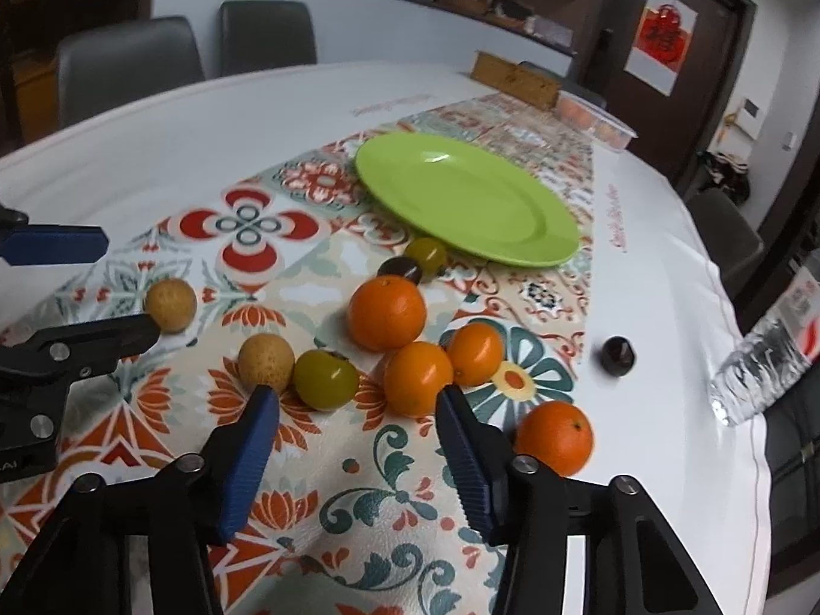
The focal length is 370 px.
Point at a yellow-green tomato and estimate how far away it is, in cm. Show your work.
Pixel: (326, 378)
Edge pixels: (295, 369), (355, 394)
Size in pixels = √((355 − 295)² + (394 − 369)²) = 65 px
Physical size ≈ 2.8 cm
Depth = focal length × physical size ÷ size in pixels = 370 × 2.8 ÷ 65 = 15.9 cm
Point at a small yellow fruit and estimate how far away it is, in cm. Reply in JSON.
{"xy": [266, 360], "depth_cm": 15.0}
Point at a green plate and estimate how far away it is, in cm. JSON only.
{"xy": [459, 192], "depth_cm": 33.0}
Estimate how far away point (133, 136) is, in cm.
32.9
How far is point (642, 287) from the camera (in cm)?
30.2
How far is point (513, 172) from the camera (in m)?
0.368
